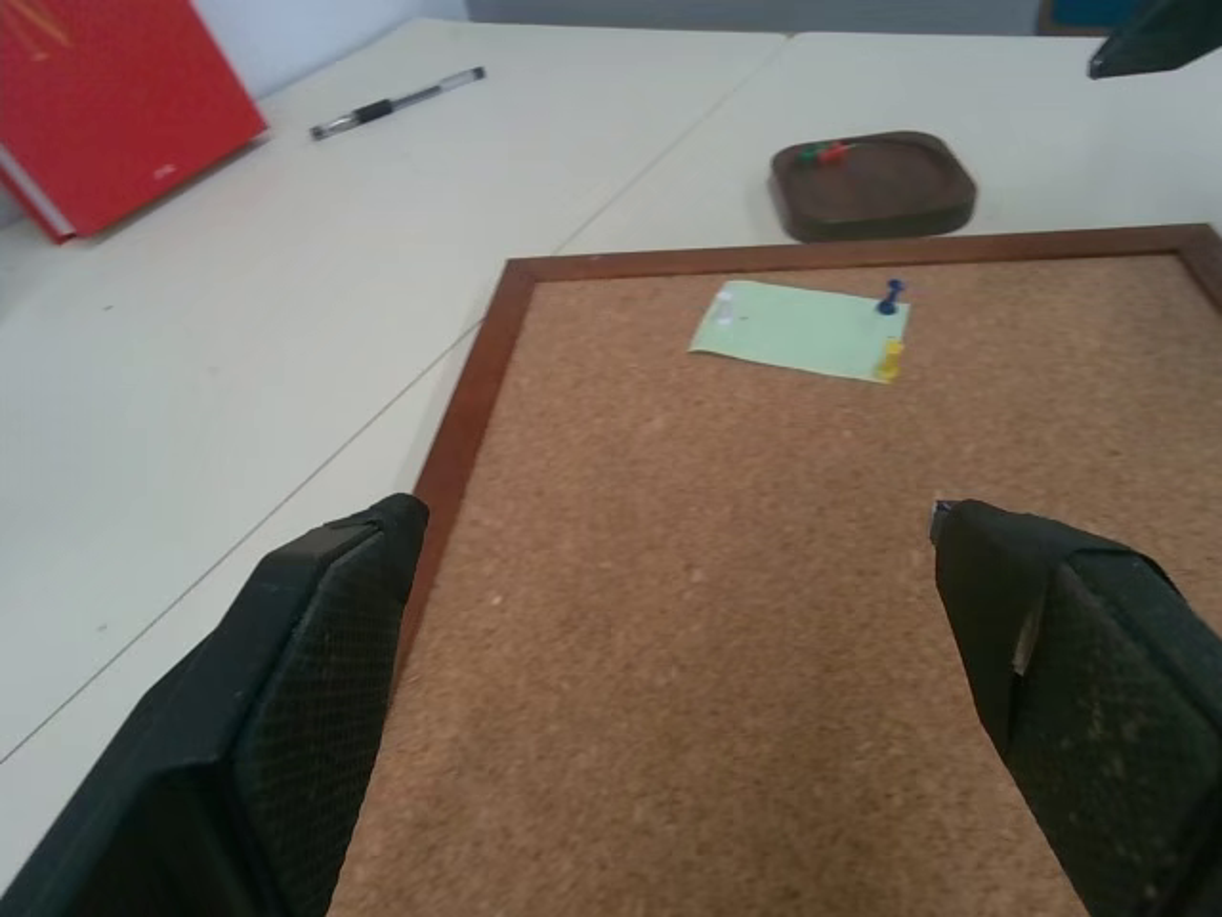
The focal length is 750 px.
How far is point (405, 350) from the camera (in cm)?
33.4
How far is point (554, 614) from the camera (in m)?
0.21
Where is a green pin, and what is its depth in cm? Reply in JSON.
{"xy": [812, 153], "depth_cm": 38.4}
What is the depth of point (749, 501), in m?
0.23
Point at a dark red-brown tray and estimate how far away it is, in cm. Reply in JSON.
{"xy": [877, 188], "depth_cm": 35.7}
